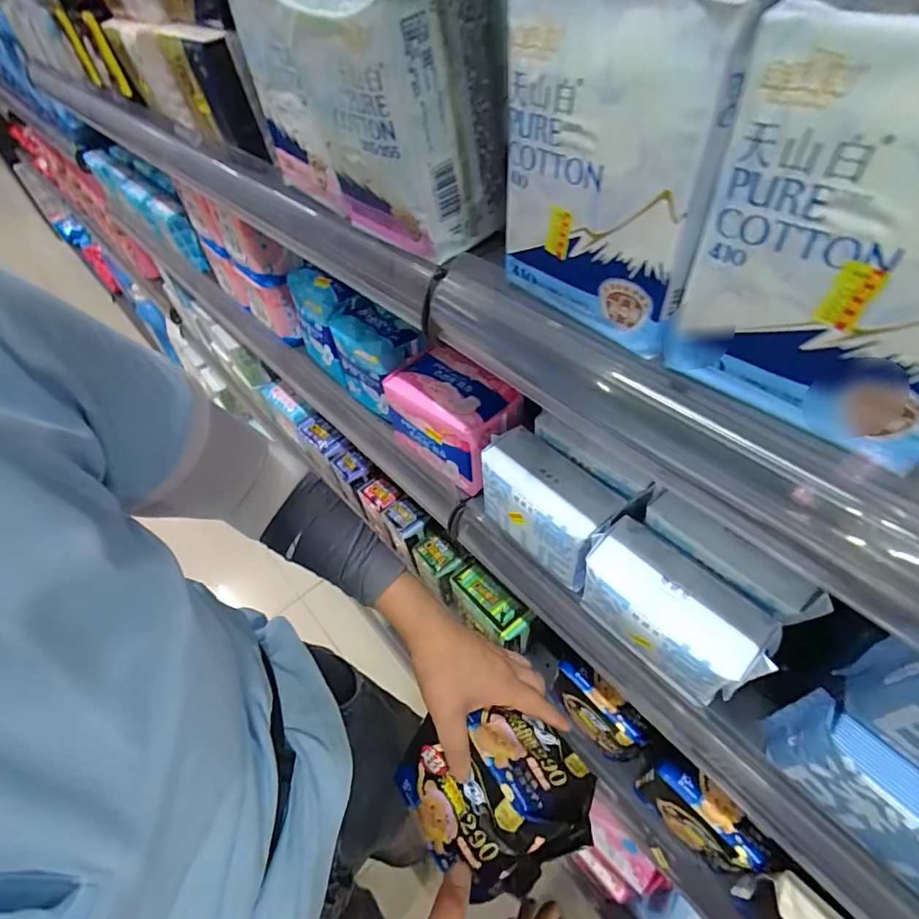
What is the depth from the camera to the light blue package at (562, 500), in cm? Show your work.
Edge pixels: (482, 452), (599, 536)
Physical span across the line of sight ~ 12.0 cm
Apparent span = sqrt((599 - 482)**2 + (536 - 452)**2) = 144 px
Focal length ~ 470 px
Depth = focal length * physical span / apparent span = 470 * 12.0 / 144 = 39.2 cm
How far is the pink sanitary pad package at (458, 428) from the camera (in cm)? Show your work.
Edge pixels: (387, 375), (489, 443)
Physical span across the line of sight ~ 12.1 cm
Apparent span = sqrt((489 - 387)**2 + (443 - 375)**2) = 123 px
Depth = focal length * physical span / apparent span = 470 * 12.1 / 123 = 46.2 cm
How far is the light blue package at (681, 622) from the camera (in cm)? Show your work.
Edge pixels: (596, 542), (764, 674)
Physical span across the line of sight ~ 14.8 cm
Apparent span = sqrt((764 - 596)**2 + (674 - 542)**2) = 214 px
Depth = focal length * physical span / apparent span = 470 * 14.8 / 214 = 32.5 cm
